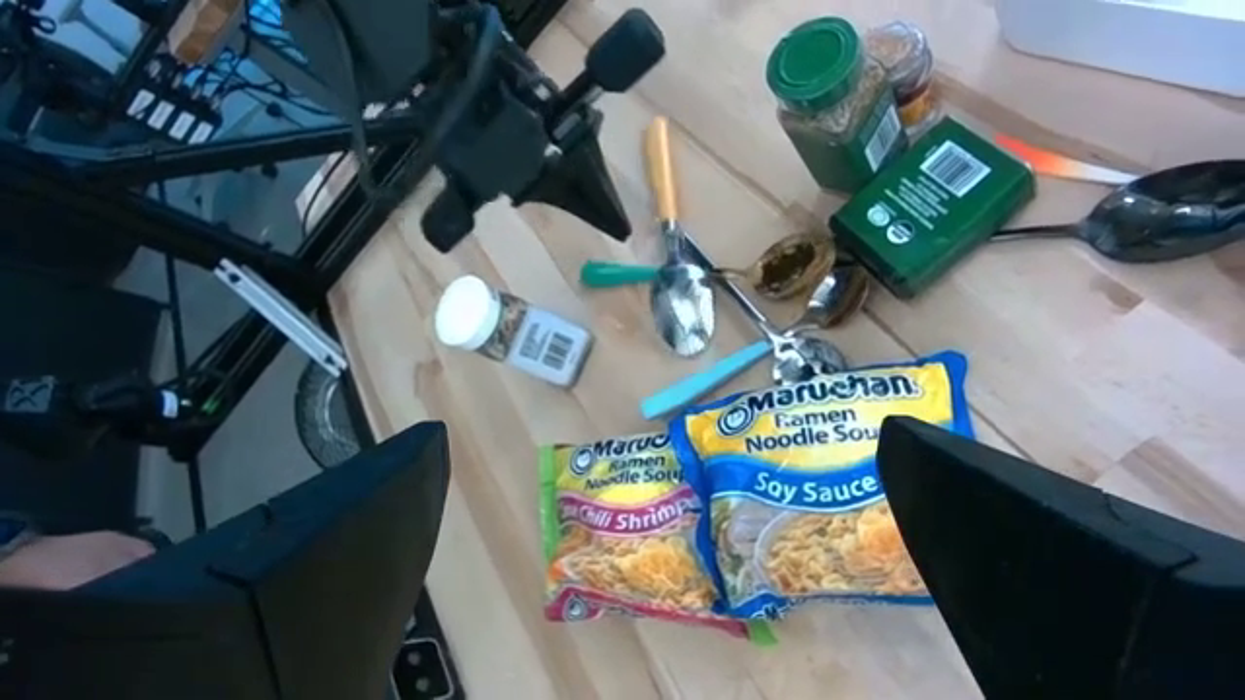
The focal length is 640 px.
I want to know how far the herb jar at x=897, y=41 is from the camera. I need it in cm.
Approx. 32.8 cm.

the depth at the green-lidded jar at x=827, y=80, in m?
Approx. 0.288 m.

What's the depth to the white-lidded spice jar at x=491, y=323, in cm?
Approx. 37.6 cm.

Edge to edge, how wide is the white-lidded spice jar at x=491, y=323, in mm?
Approx. 39 mm.

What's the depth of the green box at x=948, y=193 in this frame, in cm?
Approx. 31.6 cm.

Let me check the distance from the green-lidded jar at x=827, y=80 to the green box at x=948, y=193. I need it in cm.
Approx. 8.7 cm.

